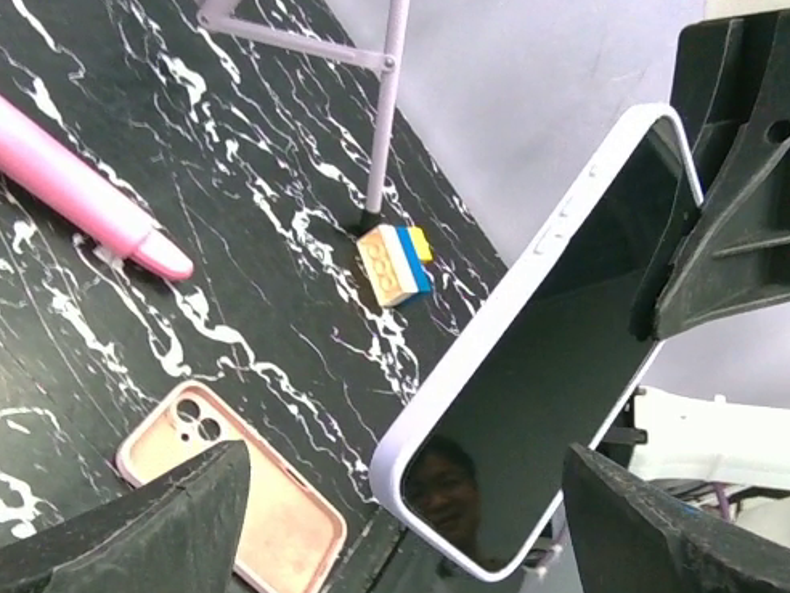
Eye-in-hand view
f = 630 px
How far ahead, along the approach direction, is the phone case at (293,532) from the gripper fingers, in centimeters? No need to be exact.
about 11 cm
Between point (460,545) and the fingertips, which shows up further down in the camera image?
point (460,545)
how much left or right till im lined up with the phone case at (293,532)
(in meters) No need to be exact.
0.08 m to the left
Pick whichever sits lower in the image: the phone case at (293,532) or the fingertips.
the phone case at (293,532)
